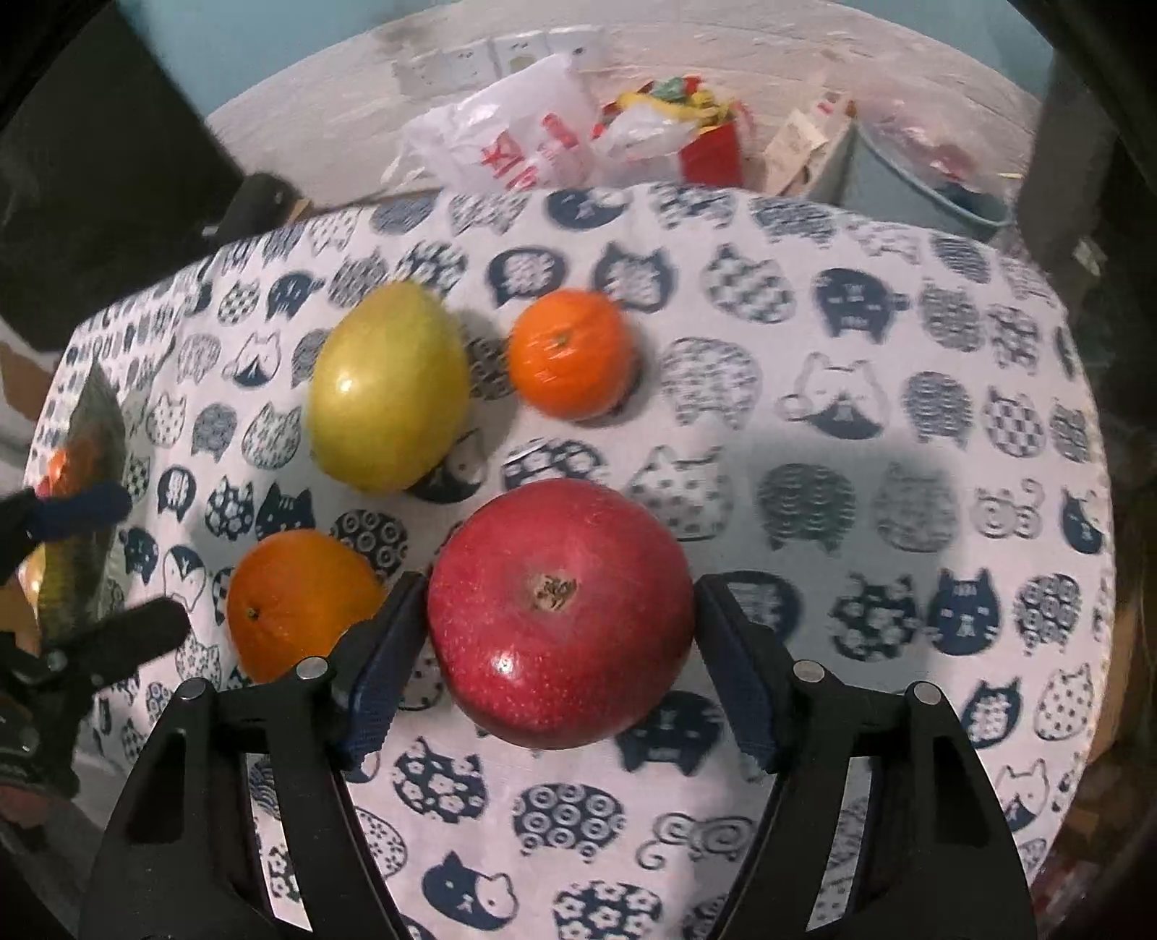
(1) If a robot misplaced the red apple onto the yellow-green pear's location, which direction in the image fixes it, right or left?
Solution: right
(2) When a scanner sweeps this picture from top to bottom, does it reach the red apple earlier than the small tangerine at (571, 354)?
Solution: no
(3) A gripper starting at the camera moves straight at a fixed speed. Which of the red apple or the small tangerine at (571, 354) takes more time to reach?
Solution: the small tangerine
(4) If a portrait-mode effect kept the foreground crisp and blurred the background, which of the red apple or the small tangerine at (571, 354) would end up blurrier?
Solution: the small tangerine
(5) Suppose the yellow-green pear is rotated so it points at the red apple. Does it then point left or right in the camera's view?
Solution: right
